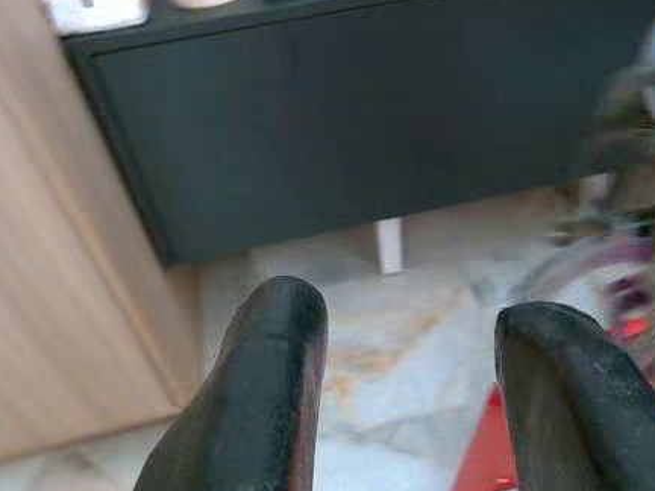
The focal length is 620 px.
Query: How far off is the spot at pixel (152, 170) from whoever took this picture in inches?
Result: About 31.3 inches.
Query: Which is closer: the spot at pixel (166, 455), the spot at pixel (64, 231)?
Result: The spot at pixel (166, 455).
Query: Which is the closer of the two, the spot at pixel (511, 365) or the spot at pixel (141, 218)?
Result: The spot at pixel (511, 365).
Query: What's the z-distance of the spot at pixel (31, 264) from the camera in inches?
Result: About 25.6 inches.
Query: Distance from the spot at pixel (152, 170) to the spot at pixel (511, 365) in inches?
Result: About 29.7 inches.
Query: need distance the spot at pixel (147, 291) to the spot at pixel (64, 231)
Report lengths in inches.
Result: About 7.3 inches.
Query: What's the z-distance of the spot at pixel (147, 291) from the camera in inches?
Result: About 31.5 inches.
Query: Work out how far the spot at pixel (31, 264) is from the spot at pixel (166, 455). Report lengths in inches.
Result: About 25.8 inches.
